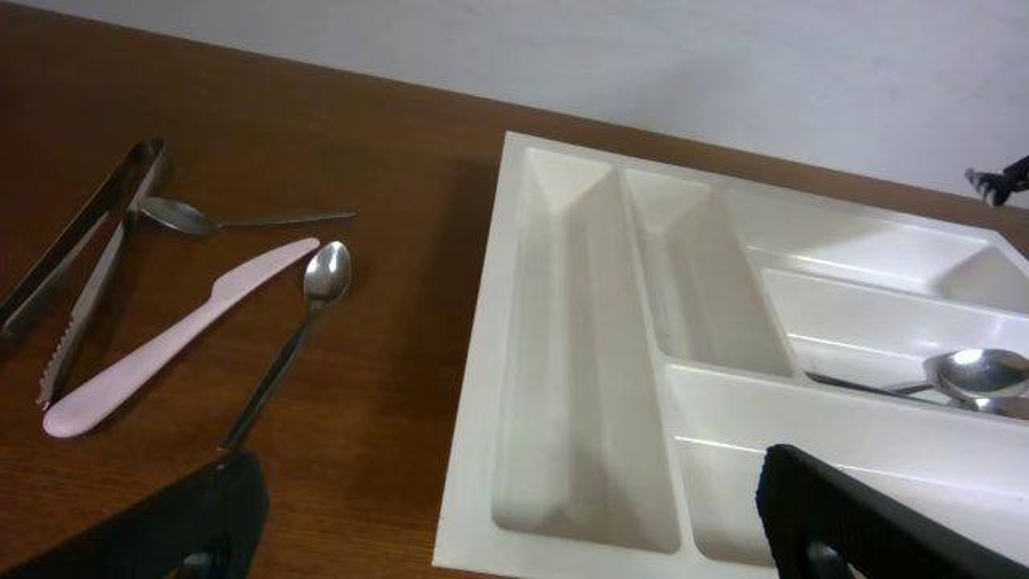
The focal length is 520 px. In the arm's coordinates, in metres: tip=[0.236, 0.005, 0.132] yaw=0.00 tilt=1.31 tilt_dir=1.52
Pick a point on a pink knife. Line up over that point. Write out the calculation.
Pink knife: at (90, 402)
Spot straight below the gripper: below the picture
Gap right in the picture ≈ -0.167 m
Gap up in the picture ≈ 0.091 m
Picture right, in the arm's axes = (cos(yaw), sin(yaw)) = (cos(0.00), sin(0.00)) = (1.000, 0.000)
Picture up, in the arm's axes = (-sin(yaw), cos(yaw)) = (0.000, 1.000)
Move = gap right · picture right + gap up · picture up = -0.167 · (1.000, 0.000) + 0.091 · (0.000, 1.000) = (-0.167, 0.091) m
Target = tip + move = (0.236, 0.005) + (-0.167, 0.091) = (0.069, 0.096) m
Distance to move = √((-0.167)² + 0.091²) = 0.190 m
Lined up to begin with (within 0.02 m)? 0.190 ≥ 0.02, so no
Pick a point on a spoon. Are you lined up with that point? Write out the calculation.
Spoon: at (327, 275)
Spot straight below the gripper: below the picture
Gap right in the picture ≈ -0.088 m
Gap up in the picture ≈ 0.187 m
Picture right, in the arm's axes = (cos(yaw), sin(yaw)) = (cos(0.00), sin(0.00)) = (1.000, 0.000)
Picture up, in the arm's axes = (-sin(yaw), cos(yaw)) = (0.000, 1.000)
Move = gap right · picture right + gap up · picture up = -0.088 · (1.000, 0.000) + 0.187 · (0.000, 1.000) = (-0.088, 0.187) m
Target = tip + move = (0.236, 0.005) + (-0.088, 0.187) = (0.148, 0.192) m
Distance to move = √((-0.088)² + 0.187²) = 0.207 m
Lined up (within 0.02 m)? 0.207 ≥ 0.02, so no
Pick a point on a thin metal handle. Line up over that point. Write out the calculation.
Thin metal handle: at (286, 354)
Spot straight below the gripper: below the picture
Gap right in the picture ≈ -0.096 m
Gap up in the picture ≈ 0.137 m
Picture right, in the arm's axes = (cos(yaw), sin(yaw)) = (cos(0.00), sin(0.00)) = (1.000, 0.000)
Picture up, in the arm's axes = (-sin(yaw), cos(yaw)) = (0.000, 1.000)
Move = gap right · picture right + gap up · picture up = -0.096 · (1.000, 0.000) + 0.137 · (0.000, 1.000) = (-0.096, 0.137) m
Target = tip + move = (0.236, 0.005) + (-0.096, 0.137) = (0.140, 0.142) m
Distance to move = √((-0.096)² + 0.137²) = 0.167 m
Lined up to begin with (within 0.02 m)? 0.167 ≥ 0.02, so no
